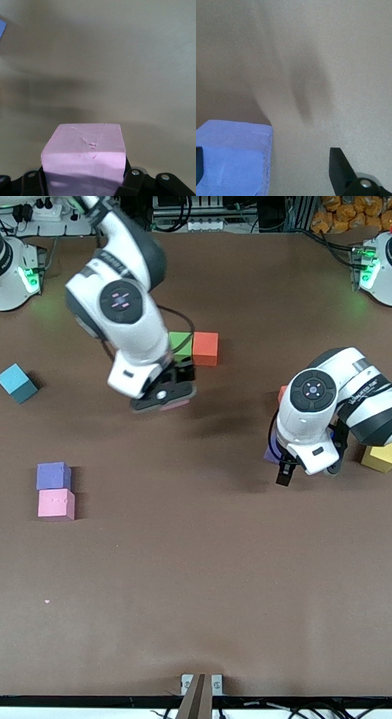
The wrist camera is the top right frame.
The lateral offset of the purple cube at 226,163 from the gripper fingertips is 26 mm to the left.
